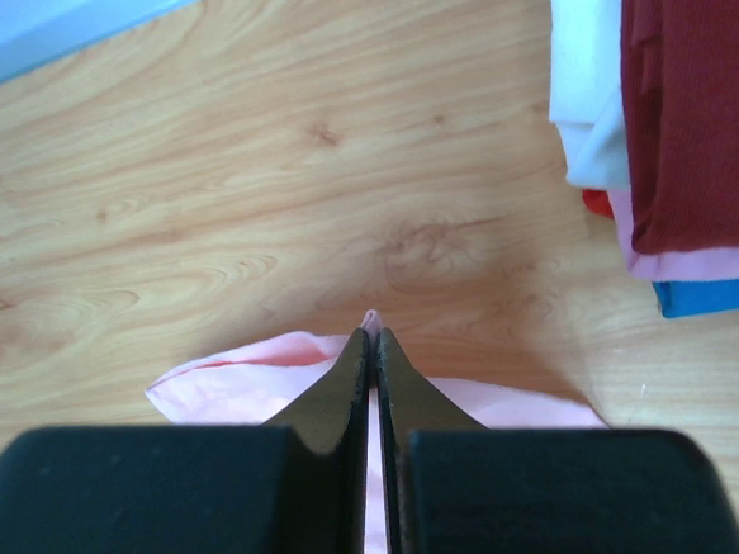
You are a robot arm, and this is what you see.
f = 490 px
- From the viewpoint of this shot, is the spot at pixel (114, 193) under 70 cm away? (yes/no)
- Yes
- Tell me the distance from the viewpoint to the pink cloth located at (233, 384).
- About 25.5 cm
- Please compute the straight-line distance between the spot at pixel (200, 148) and the pink cloth located at (233, 384).
- About 12.7 cm
- In the actual world, the spot at pixel (514, 131) is how far from the spot at pixel (133, 127)?
- About 21.0 cm
